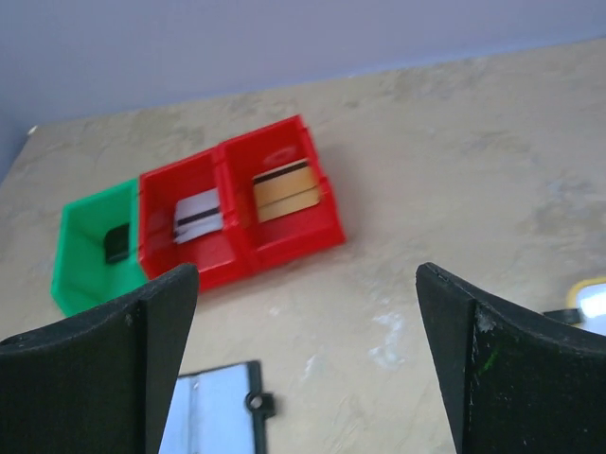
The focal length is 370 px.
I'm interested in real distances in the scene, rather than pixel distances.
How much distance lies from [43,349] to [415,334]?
374 millimetres

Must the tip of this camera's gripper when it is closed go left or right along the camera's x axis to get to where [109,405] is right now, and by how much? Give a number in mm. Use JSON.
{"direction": "left", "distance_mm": 45}

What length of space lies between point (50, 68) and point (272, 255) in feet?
1.95

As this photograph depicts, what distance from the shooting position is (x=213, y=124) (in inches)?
25.06

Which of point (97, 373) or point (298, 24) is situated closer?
point (97, 373)

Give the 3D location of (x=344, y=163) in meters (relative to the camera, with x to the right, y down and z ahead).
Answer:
(0.049, -0.097, 0.526)

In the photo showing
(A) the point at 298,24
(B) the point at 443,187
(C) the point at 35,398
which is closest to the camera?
(C) the point at 35,398

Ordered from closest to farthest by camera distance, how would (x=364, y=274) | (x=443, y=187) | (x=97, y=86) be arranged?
(x=364, y=274) < (x=443, y=187) < (x=97, y=86)

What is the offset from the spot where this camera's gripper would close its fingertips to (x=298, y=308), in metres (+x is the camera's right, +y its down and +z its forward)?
(-0.011, 0.075, 0.289)

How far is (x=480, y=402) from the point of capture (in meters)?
0.10

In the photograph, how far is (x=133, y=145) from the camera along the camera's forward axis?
0.67 meters

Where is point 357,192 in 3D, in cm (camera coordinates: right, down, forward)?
(6.4, -5.3, 49.7)

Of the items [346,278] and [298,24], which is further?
[298,24]

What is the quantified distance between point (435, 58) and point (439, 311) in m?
0.57

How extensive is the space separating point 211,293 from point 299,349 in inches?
5.53

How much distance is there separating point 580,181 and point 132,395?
50.0 centimetres

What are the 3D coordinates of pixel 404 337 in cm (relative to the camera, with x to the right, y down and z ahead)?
(10.1, 11.2, 39.3)

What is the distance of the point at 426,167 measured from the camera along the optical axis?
0.49 metres

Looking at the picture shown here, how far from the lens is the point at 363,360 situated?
0.39 m

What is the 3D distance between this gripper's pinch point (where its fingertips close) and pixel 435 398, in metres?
0.28

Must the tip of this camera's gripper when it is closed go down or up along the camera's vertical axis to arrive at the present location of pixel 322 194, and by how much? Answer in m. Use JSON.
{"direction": "up", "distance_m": 0.058}

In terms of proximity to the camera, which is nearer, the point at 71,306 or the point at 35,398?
the point at 35,398

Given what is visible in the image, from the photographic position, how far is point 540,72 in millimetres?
515

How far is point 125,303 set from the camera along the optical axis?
3.92 inches

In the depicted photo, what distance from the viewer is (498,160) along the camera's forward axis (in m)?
0.47

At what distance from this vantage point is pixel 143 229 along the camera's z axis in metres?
0.46

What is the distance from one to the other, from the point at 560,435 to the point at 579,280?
1.261 feet
